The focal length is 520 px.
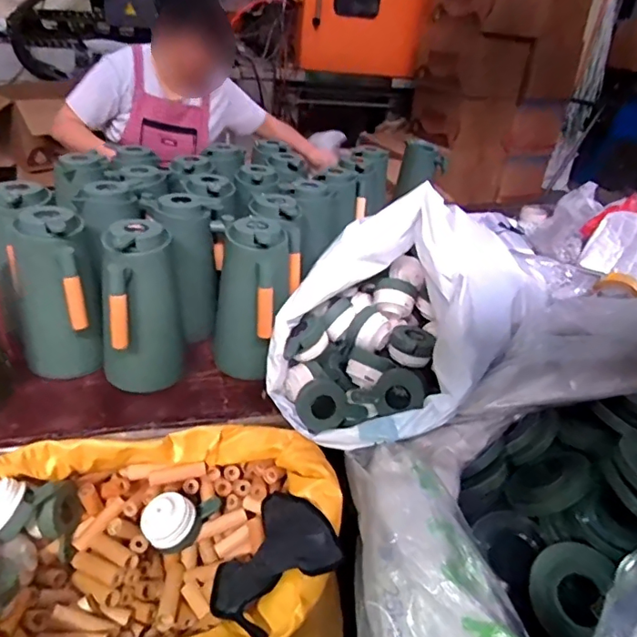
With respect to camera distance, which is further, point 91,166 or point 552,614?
point 91,166

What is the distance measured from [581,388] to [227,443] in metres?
0.539

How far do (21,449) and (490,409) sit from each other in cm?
66.9

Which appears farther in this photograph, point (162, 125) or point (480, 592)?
point (162, 125)

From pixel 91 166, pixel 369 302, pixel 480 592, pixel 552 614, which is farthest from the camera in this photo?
pixel 91 166

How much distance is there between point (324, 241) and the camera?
3.517ft

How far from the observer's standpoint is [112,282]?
712 mm

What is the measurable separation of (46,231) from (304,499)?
1.708ft

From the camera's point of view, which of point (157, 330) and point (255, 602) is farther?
point (157, 330)

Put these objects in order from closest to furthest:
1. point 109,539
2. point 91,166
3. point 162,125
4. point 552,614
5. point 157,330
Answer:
point 552,614, point 109,539, point 157,330, point 91,166, point 162,125

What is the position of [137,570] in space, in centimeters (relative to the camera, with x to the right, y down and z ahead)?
(-24.1, 33.5, 69.2)

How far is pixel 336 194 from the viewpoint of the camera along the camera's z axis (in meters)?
1.106

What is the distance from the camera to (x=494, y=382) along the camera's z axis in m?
0.801

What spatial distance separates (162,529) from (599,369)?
0.660m

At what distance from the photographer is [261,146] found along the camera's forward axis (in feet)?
4.324

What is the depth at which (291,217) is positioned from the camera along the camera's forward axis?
0.914 metres

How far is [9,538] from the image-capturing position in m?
0.649

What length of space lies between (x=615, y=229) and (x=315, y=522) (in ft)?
3.558

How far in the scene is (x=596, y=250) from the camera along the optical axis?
1.350m

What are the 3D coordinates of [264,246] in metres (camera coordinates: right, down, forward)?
(-0.082, -0.109, 0.784)

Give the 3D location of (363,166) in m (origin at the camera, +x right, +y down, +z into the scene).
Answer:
(0.110, -0.369, 1.265)

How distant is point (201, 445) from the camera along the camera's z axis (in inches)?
30.20

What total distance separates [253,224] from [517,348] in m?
0.451
